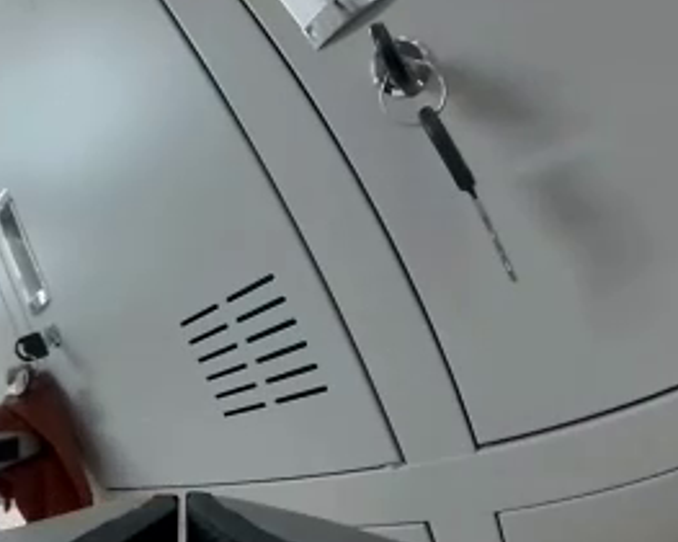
Range to the spot at pixel column 127, row 107? Roughly is fine.
Answer: 18 centimetres.
please estimate depth for the spot at pixel column 452, row 318
Roughly is fine.
Answer: 15 centimetres.
What depth does the camera see the spot at pixel column 21, row 277 at? Roughly is fine.
Answer: 25 centimetres.
Which one is farther, camera-wise: the spot at pixel column 506, row 370 or the spot at pixel column 174, row 81?
Answer: The spot at pixel column 174, row 81.
What's the distance from my viewpoint to the spot at pixel column 269, row 396? Roughly is fine.
Answer: 19 centimetres.
depth from camera for the spot at pixel column 346, row 298
Roughly is fine.
Answer: 17 centimetres.
